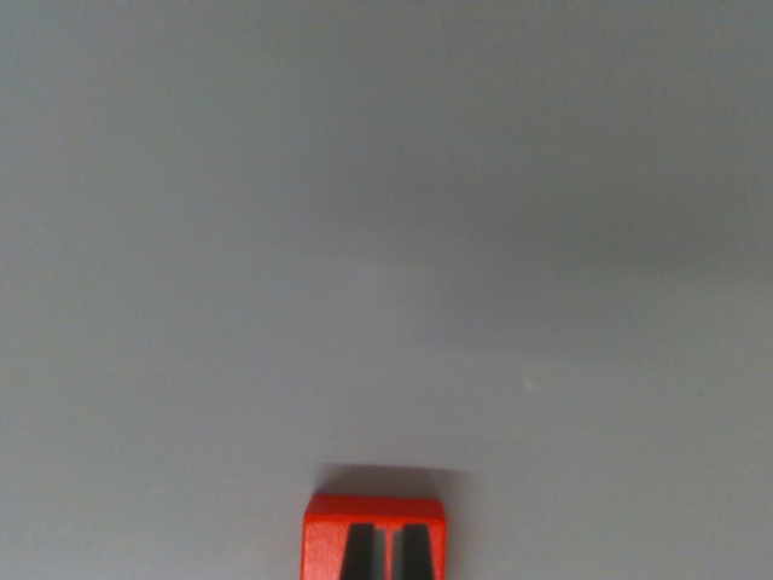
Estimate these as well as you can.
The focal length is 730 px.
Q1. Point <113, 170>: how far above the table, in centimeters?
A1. 0.0

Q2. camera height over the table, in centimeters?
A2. 24.6

